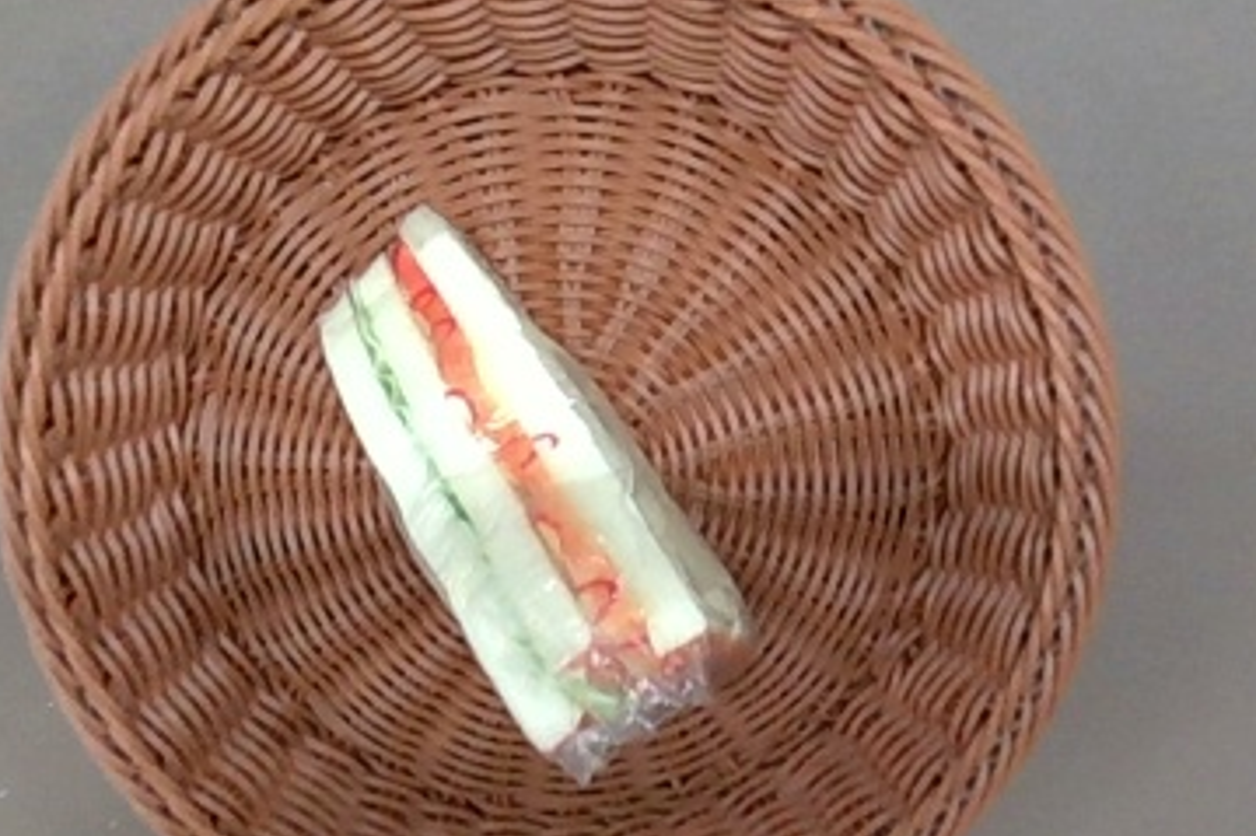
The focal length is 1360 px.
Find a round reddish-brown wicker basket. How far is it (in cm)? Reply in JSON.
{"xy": [148, 673], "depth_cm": 37.9}
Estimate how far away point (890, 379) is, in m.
0.384
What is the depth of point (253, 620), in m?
0.405
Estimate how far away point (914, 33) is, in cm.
31.8
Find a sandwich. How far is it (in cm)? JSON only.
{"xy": [523, 501], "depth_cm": 30.3}
